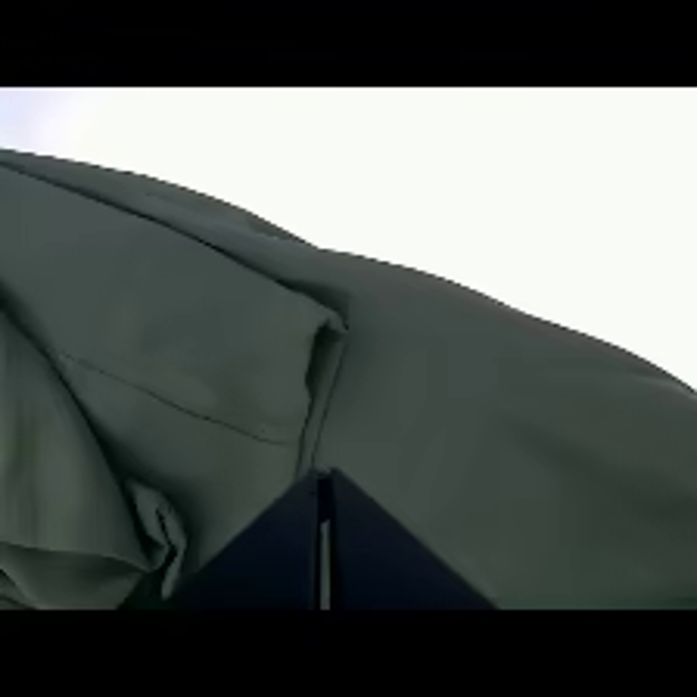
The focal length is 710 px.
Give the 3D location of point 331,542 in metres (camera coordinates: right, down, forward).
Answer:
(0.006, 0.031, 0.141)

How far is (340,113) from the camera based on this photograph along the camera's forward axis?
1.208 ft

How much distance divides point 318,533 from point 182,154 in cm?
30.9

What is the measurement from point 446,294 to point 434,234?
1.21 inches

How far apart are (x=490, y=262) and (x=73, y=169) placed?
239 millimetres

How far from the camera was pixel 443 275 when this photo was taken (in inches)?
14.35

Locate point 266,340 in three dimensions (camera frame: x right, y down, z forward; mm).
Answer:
(-19, -25, 378)

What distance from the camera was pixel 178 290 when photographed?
392 millimetres

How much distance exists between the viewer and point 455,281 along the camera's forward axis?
1.186 ft

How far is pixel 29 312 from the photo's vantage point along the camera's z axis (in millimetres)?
409

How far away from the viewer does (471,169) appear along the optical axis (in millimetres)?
354

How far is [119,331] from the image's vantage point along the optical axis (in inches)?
15.61

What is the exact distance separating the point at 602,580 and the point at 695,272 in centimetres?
15.3

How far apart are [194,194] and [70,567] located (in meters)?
0.214

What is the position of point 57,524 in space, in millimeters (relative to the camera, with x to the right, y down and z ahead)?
(-131, 73, 382)

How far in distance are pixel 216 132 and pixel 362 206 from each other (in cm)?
9.2

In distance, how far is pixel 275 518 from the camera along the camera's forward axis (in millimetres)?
137

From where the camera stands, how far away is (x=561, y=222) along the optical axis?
34.6cm
